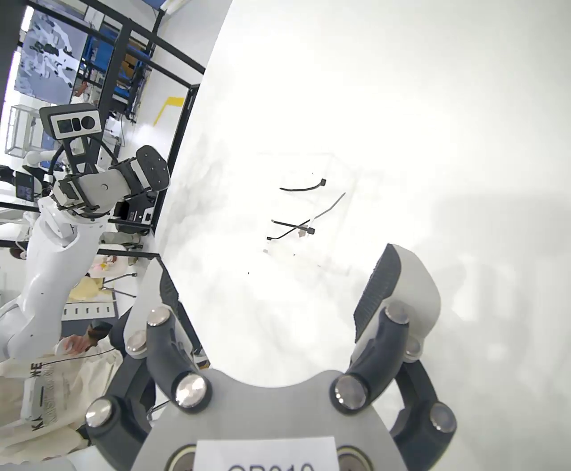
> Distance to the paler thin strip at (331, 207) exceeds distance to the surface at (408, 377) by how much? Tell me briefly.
by 4.9 inches
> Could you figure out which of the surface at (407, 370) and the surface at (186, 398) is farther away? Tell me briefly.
The surface at (407, 370) is deeper.
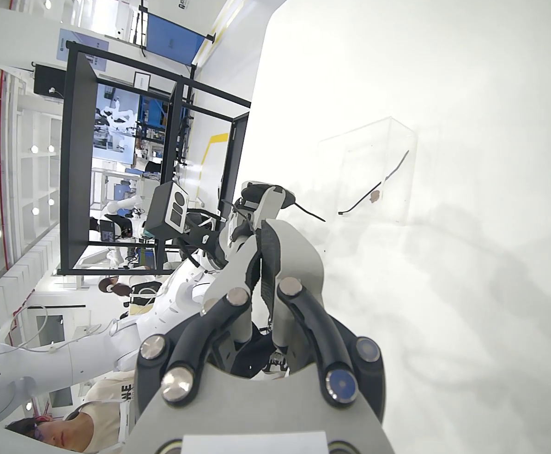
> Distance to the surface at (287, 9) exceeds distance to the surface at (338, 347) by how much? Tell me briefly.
by 15.3 inches
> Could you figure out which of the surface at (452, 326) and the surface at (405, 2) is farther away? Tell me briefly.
The surface at (405, 2) is deeper.
